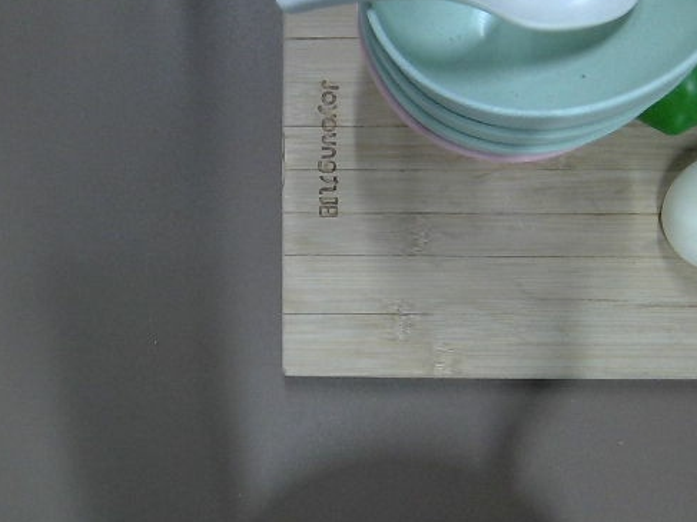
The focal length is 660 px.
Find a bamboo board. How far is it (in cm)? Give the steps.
Pixel: (471, 289)
Opposite edges: (284, 192), (661, 195)
Span in pixels = √((661 − 284)² + (195 − 192)²) = 377 px
Real span ≈ 19.5 cm
Distance from the camera = focal length × real span / span in pixels = 660 × 19.5 / 377 = 34.1 cm
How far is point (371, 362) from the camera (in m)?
0.350
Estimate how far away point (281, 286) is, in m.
0.360
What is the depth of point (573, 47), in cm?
27.8
